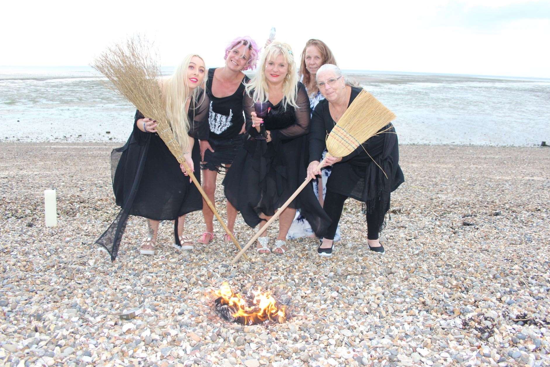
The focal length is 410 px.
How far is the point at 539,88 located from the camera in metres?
49.3

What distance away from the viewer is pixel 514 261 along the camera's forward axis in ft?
13.5

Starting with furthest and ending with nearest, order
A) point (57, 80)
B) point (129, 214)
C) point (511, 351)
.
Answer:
1. point (57, 80)
2. point (129, 214)
3. point (511, 351)

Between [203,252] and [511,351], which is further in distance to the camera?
[203,252]

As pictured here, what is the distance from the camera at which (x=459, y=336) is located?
9.58ft

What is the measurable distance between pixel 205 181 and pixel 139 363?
2.14 meters

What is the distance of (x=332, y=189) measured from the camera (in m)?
4.15

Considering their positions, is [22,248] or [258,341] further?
[22,248]

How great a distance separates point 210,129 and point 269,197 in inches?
36.3

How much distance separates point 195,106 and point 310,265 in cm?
191

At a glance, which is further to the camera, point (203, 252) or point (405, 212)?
point (405, 212)

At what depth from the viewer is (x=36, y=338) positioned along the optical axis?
108 inches

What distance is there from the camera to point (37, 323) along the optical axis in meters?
2.92

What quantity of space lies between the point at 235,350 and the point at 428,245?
2.75 metres

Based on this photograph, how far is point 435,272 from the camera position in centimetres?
391

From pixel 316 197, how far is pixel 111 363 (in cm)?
232

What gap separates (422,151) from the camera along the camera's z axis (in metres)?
13.5

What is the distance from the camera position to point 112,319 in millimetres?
3030

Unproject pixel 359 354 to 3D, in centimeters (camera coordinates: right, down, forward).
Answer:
(56, 114, 274)

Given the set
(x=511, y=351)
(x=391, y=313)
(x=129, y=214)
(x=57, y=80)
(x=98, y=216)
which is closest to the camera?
(x=511, y=351)

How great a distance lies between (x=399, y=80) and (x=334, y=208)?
197ft

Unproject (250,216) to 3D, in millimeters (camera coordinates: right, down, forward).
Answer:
(-249, 333, 4191)

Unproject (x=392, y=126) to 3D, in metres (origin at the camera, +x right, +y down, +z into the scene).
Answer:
(1.14, -0.55, 4.02)
